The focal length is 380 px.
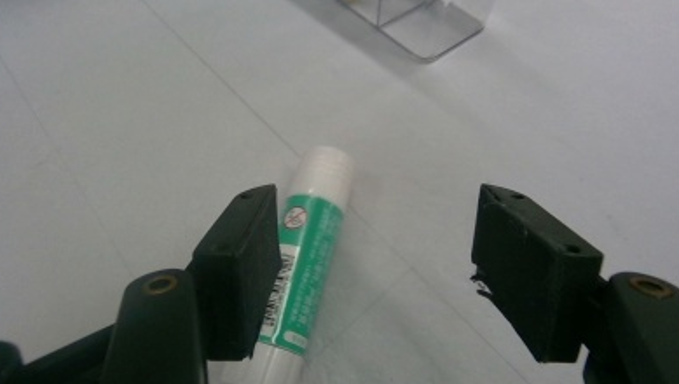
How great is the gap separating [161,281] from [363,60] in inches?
7.58

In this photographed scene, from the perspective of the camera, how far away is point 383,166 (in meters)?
0.189

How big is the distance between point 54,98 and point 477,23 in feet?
0.825

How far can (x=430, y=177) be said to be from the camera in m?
0.185

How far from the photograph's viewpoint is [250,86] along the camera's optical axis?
0.713ft

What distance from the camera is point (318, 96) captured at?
0.213m

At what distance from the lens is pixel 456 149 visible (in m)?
0.194

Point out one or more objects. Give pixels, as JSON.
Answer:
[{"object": "clear plastic organiser", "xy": [405, 13]}]

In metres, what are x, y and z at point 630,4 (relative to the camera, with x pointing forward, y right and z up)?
(0.256, 0.199, 0.128)

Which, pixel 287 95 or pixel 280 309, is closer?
pixel 280 309

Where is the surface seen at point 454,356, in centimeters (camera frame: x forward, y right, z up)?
(14.4, 4.4, -6.3)

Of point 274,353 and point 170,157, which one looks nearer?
point 274,353

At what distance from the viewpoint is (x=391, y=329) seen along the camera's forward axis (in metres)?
0.150

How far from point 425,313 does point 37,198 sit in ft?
0.613

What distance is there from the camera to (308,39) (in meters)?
0.238

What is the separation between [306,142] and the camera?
7.74 inches

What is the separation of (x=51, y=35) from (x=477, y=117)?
0.268 meters
